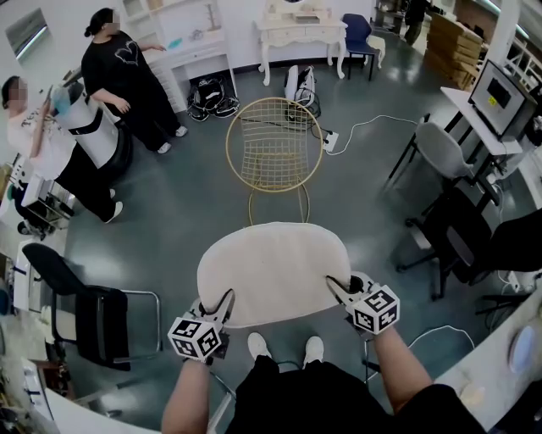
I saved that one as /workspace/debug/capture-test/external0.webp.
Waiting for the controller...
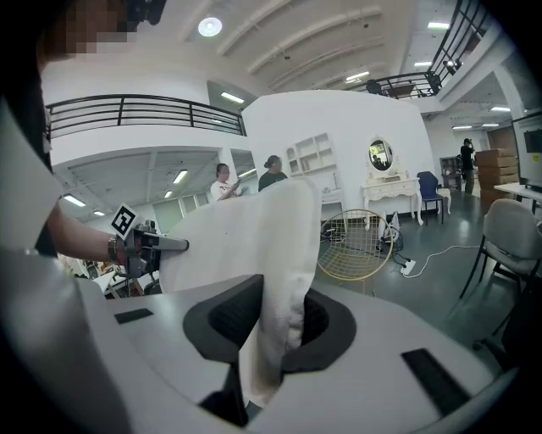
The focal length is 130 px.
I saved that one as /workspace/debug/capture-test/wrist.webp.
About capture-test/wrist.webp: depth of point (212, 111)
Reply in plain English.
Point (212, 111) is at a depth of 2.7 m.
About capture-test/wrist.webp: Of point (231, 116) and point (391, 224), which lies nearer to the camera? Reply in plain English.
Looking at point (231, 116) and point (391, 224), the camera sits closer to point (391, 224).
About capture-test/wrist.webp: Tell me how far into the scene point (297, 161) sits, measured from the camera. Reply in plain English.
The camera sees point (297, 161) at a depth of 2.6 m.
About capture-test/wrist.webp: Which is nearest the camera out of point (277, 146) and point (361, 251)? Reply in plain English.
Looking at point (277, 146) and point (361, 251), what sits nearer the lens is point (361, 251).
